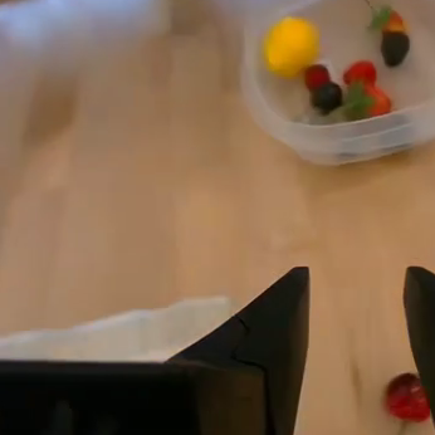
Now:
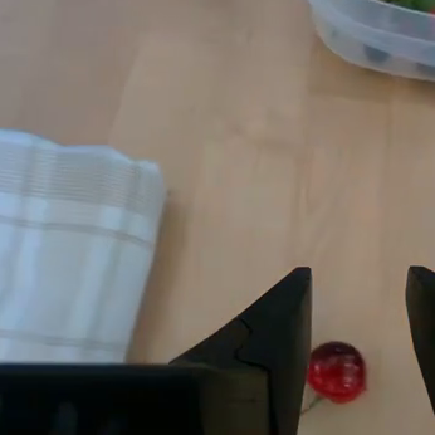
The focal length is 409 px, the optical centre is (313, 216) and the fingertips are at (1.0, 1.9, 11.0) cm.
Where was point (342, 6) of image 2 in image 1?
[310, 137]
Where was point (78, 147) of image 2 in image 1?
[170, 305]
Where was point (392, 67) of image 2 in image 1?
[363, 156]
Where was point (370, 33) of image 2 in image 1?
[337, 144]
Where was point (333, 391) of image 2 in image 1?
[412, 412]
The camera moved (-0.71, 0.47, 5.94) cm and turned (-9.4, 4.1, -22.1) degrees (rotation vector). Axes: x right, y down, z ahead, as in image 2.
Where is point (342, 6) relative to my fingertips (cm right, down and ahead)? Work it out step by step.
Match in image 1: (310, 137)
Lens distortion: small
Without the rotation = (310, 137) rotated by (9.4, -4.1, 22.1) degrees = (325, 65)
Shift in y = 65 − 6 = 59 px
Pixels from centre = 65 − 216 = -151 px
Depth = (focal length × move down − pixels from centre × move ahead) / shift = (409 × 0.47 − (-151) × 5.94) / 59 = (192.23 − (-896.94)) / 59 = 1089.17 / 59 = 18.5 cm
Right of the camera = (x − centre x) × depth / focal length = (342 − 313) × 18.5 / 409 = 1.3 cm
Down from the camera = (y − centre y) × depth / focal length = (6 − 216) × 18.5 / 409 = -9.5 cm
Offset = (right, down, depth) − fingertips = (1.3, -9.5, 18.5) − (1.0, 1.9, 11.0) = (0.3, -11.4, 7.5) cm
Is that point where the fingertips would close? no
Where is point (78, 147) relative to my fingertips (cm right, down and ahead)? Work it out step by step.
Match in image 1: (170, 305)
Lens distortion: small
Without the rotation = (170, 305) rotated by (9.4, -4.1, 22.1) degrees = (128, 173)
Shift in x = 128 − 78 = 50 px
Pixels from centre = 128 − 313 = -185 px
Depth = (focal length × move right − pixels from centre × move ahead) / shift = (409 × (-0.71) − (-185) × 5.94) / 50 = (-290.39 − (-1098.9)) / 50 = 808.51 / 50 = 16.2 cm
Right of the camera = (x − centre x) × depth / focal length = (78 − 313) × 16.2 / 409 = -9.3 cm
Down from the camera = (y − centre y) × depth / focal length = (147 − 216) × 16.2 / 409 = -2.7 cm
Offset = (right, down, depth) − fingertips = (-9.3, -2.7, 16.2) − (1.0, 1.9, 11.0) = (-10.3, -4.6, 5.2) cm
Is that point where the fingertips would close? no
